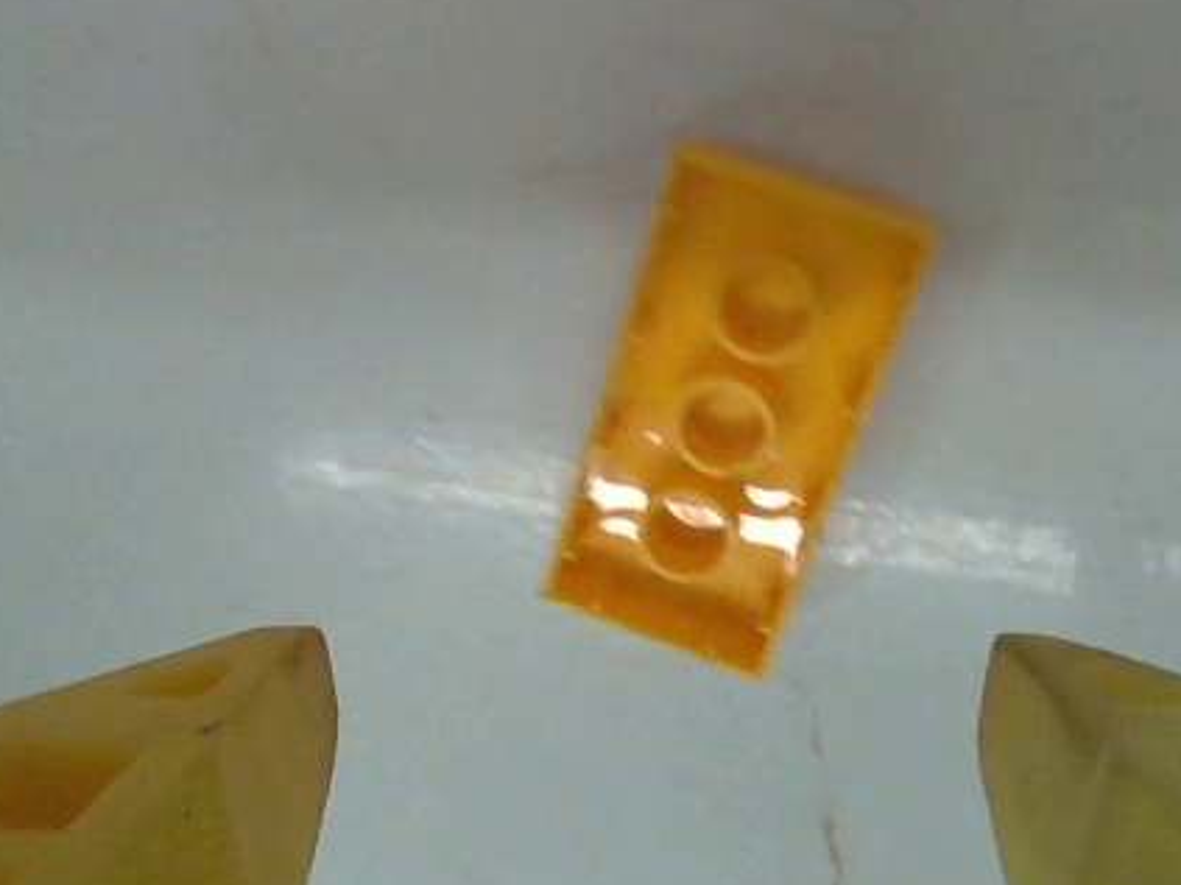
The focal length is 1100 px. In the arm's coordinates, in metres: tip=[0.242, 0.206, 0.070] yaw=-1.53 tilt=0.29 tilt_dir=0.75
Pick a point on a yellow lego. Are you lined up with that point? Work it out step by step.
Yellow lego: at (777, 280)
Where the gripper would land: (730, 473)
Gap right in the image ≈ 0.005 m
Gap up in the image ≈ 0.026 m
Image right, in the arm's axes = (cos(yaw), sin(yaw)) = (cos(-1.53), sin(-1.53)) = (0.041, -0.999)
Image up, in the arm's axes = (-sin(yaw), cos(yaw)) = (0.999, 0.041)
Move = gap right × image right + gap up × image up = 0.005 × (0.041, -0.999) + 0.026 × (0.999, 0.041) = (0.026, -0.004) m
New position = tip + move = (0.242, 0.206) + (0.026, -0.004) = (0.268, 0.202) m
Length of the move = √(0.026² + (-0.004)²) = 0.026 m
Lined up (within 0.02 m)? 0.026 ≥ 0.02, so no
